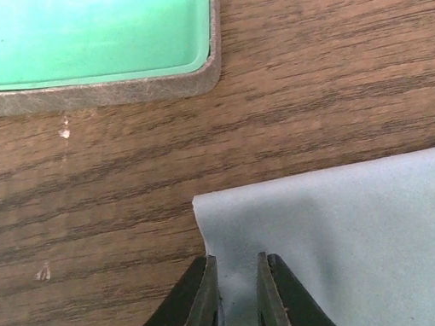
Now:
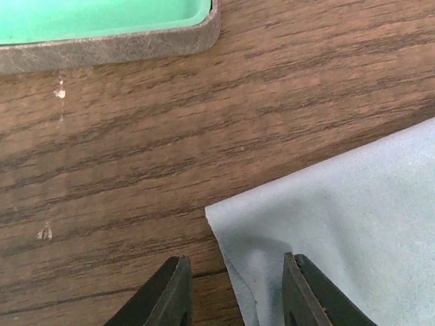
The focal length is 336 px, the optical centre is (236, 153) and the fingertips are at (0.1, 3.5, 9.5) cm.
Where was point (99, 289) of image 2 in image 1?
out of view
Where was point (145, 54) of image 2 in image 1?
[145, 97]
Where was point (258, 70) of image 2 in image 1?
[259, 112]
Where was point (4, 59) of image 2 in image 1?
[11, 102]
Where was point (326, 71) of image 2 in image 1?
[328, 114]
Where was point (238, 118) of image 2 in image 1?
[236, 162]
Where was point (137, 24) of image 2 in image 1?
[138, 68]
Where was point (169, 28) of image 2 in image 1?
[167, 75]
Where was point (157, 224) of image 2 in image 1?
[152, 270]
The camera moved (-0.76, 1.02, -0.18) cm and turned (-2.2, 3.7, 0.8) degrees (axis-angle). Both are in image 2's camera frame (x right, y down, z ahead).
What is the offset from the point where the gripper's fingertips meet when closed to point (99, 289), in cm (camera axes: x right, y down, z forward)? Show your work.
In image 1: out of view, so can't triangulate
Estimated depth ≈ 10.2 cm
Right of the camera = (x - centre x) * depth / focal length = (99 - 236) * 10.2 / 336 = -4.2 cm
Down from the camera = (y - centre y) * depth / focal length = (289 - 153) * 10.2 / 336 = 4.1 cm
From the fingertips = (right, down, depth) - fingertips = (-4.2, 4.1, 10.2) - (0.1, 3.5, 9.5) = (-4.3, 0.6, 0.7) cm
Between the fingers? maybe
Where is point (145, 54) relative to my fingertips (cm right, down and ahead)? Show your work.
In image 1: (145, 97)
Lens distortion: small
Without the rotation = (145, 97) rotated by (2.2, -3.7, -0.8) degrees = (120, 84)
Shift in y = 84 - 54 = 30 px
Pixels from centre = 84 - 153 = -69 px
Depth = (focal length * move down - pixels from centre * move ahead) / shift = (336 * 1.02 - (-69) * (-0.18)) / 30 = (342.72 - 12.42) / 30 = 330.3 / 30 = 11.0 cm
Right of the camera = (x - centre x) * depth / focal length = (145 - 236) * 11.0 / 336 = -3.0 cm
Down from the camera = (y - centre y) * depth / focal length = (54 - 153) * 11.0 / 336 = -3.2 cm
From the fingertips = (right, down, depth) - fingertips = (-3.0, -3.2, 11.0) - (0.1, 3.5, 9.5) = (-3.1, -6.7, 1.5) cm
Between the fingers? no
